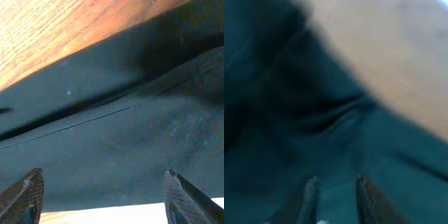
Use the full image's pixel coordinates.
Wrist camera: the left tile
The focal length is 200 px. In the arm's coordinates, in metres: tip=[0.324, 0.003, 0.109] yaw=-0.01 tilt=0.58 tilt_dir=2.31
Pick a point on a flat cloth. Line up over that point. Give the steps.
Flat cloth: pixel (124, 131)
Going straight down, the gripper lands at: (151, 144)
Gap right in the image ≈ -0.028 m
Gap up in the image ≈ 0.011 m
Image right, in the arm's axes = (cos(yaw), sin(yaw)) = (cos(-0.01), sin(-0.01)) = (1.000, -0.010)
Image up, in the arm's axes = (-sin(yaw), cos(yaw)) = (0.010, 1.000)
Move = gap right * image right + gap up * image up = -0.028 * (1.000, -0.010) + 0.011 * (0.010, 1.000) = (-0.028, 0.011) m
Target = tip + move = (0.324, 0.003) + (-0.028, 0.011) = (0.296, 0.014) m
Length of the move = sqrt((-0.028)^2 + 0.011^2) = 0.030 m
Lined up before the move (within 0.02 m)? 0.030 >= 0.02, so no
